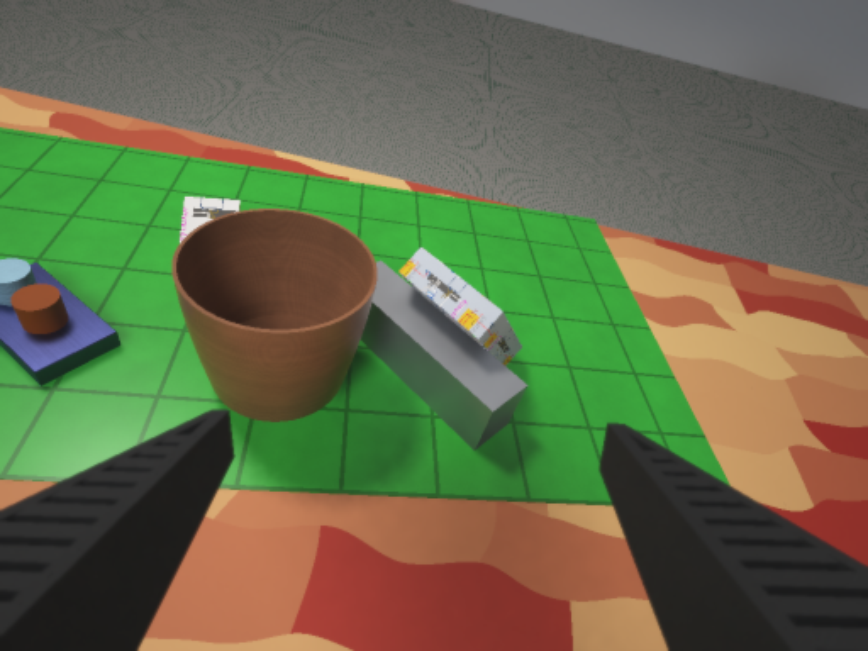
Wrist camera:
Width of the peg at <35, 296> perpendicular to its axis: 2.3 centimeters
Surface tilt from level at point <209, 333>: 86 deg
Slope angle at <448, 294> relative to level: 40 deg
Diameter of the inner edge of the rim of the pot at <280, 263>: 10.1 centimeters
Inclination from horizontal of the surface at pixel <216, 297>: 82 deg
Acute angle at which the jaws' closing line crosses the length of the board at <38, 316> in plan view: 35 deg
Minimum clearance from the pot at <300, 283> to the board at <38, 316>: 5.3 centimeters
